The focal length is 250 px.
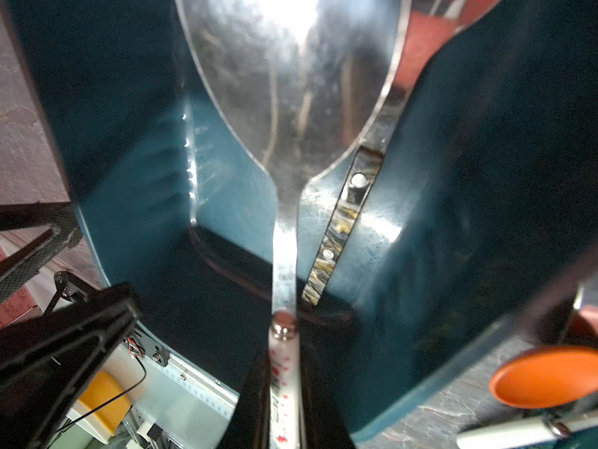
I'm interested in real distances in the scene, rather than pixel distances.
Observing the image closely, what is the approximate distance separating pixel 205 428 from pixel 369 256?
51.7cm

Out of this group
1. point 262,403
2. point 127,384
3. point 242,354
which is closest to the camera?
point 262,403

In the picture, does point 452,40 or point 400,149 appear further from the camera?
point 400,149

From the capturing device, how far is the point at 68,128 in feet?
0.28

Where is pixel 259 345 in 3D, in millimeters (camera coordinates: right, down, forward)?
(-28, 79, 176)

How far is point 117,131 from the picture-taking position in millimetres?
104

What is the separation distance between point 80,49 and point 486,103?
0.14m

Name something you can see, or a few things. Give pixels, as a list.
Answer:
- spoon (291, 77)

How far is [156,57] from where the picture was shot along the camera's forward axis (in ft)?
0.35

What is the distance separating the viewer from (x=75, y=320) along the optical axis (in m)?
0.08

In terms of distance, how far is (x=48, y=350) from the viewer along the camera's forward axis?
0.07 meters

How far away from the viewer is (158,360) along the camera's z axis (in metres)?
0.37

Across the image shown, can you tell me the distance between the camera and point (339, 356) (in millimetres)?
168

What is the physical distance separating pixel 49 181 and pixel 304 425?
0.34 metres

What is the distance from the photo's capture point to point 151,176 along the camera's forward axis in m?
0.13

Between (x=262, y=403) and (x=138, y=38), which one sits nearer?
(x=262, y=403)

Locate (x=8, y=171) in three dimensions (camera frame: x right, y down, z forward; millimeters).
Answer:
(-346, -59, 279)

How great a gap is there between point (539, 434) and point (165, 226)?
0.24 meters
